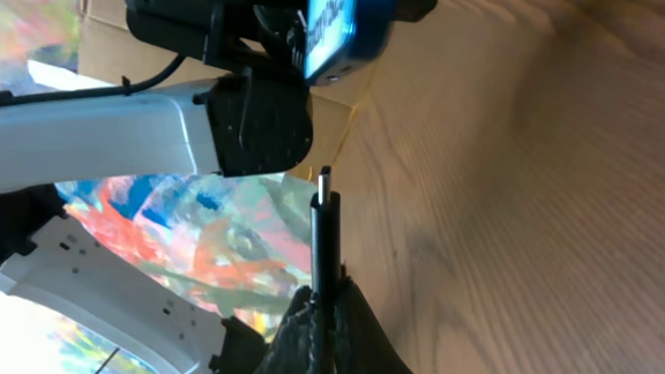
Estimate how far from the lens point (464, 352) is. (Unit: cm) 26.2 centimetres from the camera.
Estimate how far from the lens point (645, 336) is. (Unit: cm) 16.0 centimetres from the camera.
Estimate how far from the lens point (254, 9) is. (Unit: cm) 20.9 centimetres from the camera.
